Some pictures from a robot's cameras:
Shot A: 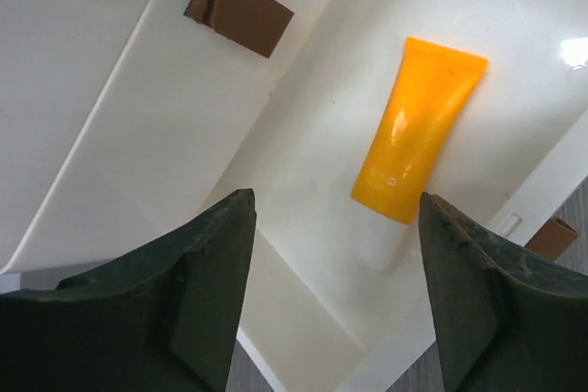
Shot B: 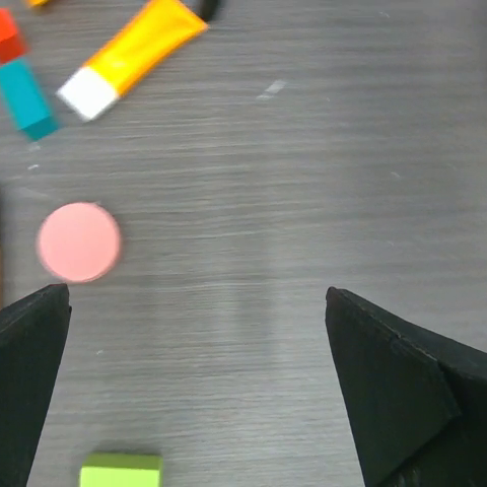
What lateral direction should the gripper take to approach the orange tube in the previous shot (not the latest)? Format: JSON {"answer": "right"}
